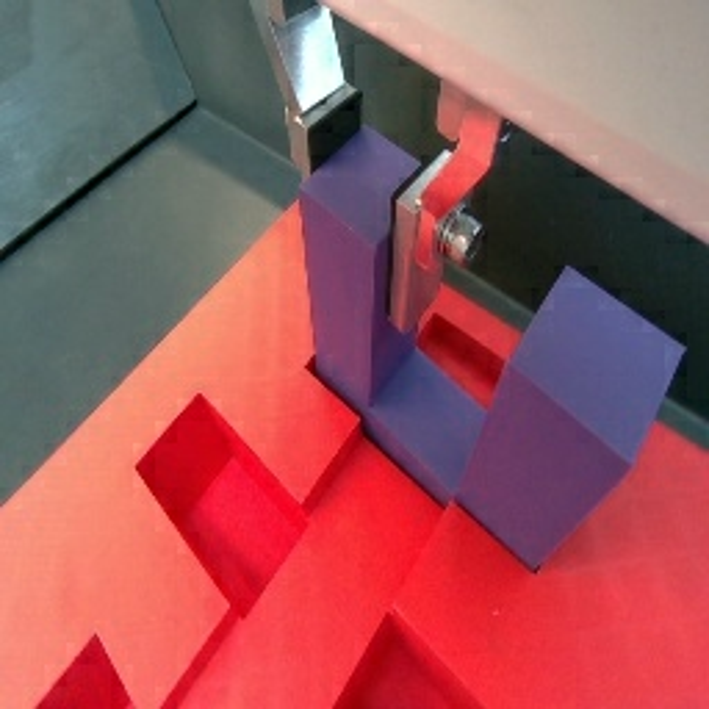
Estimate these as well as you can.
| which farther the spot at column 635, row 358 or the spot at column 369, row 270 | the spot at column 369, row 270 |
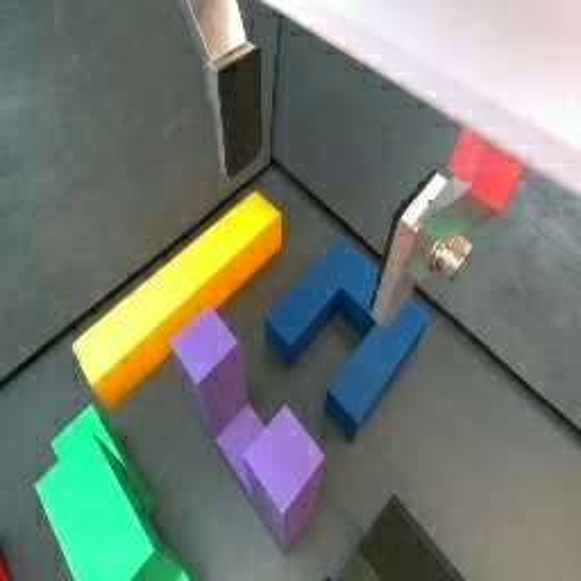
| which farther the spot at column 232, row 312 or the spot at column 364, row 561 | the spot at column 232, row 312 |
